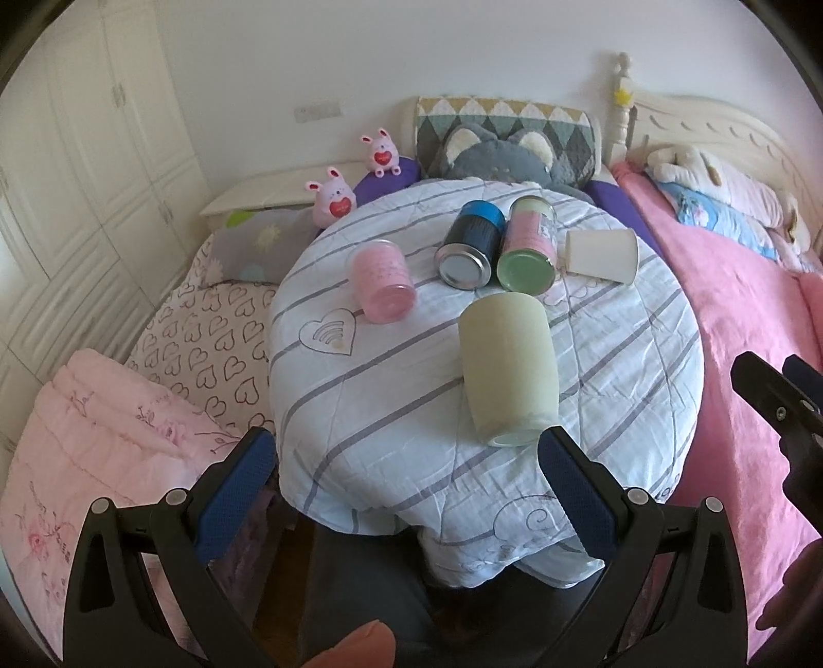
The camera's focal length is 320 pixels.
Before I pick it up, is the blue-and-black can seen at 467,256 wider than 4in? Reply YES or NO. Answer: NO
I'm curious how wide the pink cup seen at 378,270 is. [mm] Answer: 58
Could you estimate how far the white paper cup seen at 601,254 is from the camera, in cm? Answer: 30.7
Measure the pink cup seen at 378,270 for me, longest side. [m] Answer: 0.089
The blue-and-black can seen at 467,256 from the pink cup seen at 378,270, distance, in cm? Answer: 9.2
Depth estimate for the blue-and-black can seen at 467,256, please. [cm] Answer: 31.4
